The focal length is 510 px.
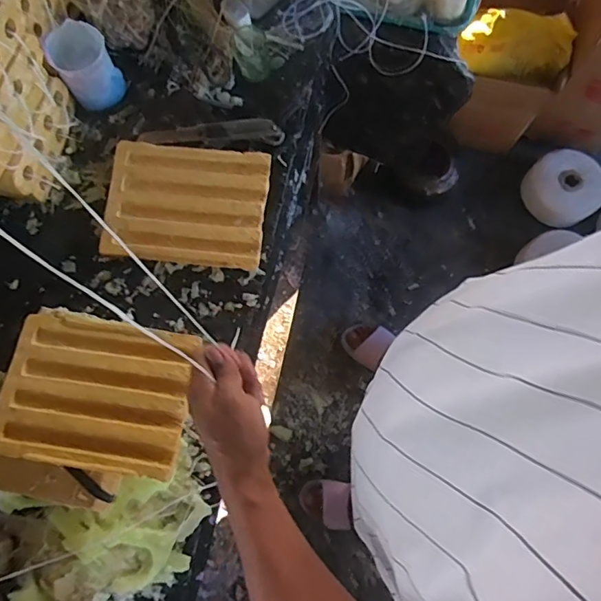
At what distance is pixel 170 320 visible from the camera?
2.263 feet

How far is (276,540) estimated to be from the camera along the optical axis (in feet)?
1.340

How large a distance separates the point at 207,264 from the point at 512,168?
4.302ft

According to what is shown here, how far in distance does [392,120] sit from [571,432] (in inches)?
37.20

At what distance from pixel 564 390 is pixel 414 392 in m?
0.108

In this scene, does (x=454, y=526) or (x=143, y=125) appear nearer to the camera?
(x=454, y=526)

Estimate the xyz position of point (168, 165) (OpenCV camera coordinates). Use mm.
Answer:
(-187, -191, 715)

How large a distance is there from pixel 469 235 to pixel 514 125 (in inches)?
13.31

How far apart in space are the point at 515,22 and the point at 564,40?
144 mm

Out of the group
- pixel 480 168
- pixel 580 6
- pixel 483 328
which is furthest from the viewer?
pixel 480 168

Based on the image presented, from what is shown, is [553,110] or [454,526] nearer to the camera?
[454,526]

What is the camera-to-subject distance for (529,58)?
1.235 metres

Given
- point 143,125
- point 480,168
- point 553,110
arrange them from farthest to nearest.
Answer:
1. point 480,168
2. point 553,110
3. point 143,125

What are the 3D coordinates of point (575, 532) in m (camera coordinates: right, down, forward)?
(0.103, 0.087, 0.190)

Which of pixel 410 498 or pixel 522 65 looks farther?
pixel 522 65

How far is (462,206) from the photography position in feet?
5.064

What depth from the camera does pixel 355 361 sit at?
1.446 meters

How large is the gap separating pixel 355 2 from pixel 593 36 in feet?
2.481

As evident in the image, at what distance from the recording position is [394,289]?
1510mm

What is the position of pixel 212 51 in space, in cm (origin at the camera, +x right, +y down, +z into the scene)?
(-13.4, -37.8, 76.7)

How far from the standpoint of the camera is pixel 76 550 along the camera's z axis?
595 mm

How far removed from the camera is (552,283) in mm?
253

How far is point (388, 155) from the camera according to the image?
1153 millimetres
